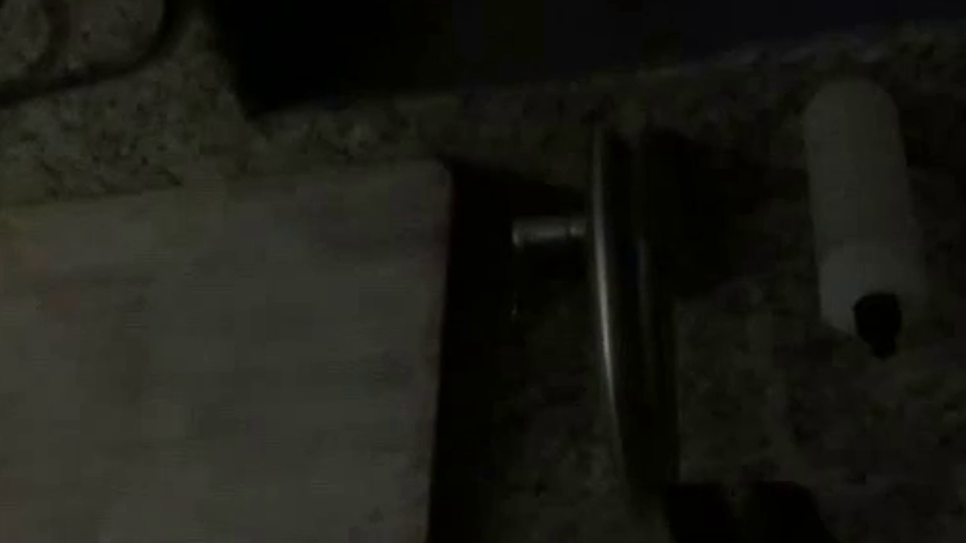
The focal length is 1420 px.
Which is at a greater distance from the camera, the faucet near (625, 293) or the bottle near (862, 189)? Tell me briefly. That's the bottle.
Across, is the bottle near (862, 189) bigger than 0.028 m? Yes.
Roughly how far is the leaning board near (173, 429) from the bottle near (862, 189) in the actual scene? Tell me briefly. Looks like 0.460 m.
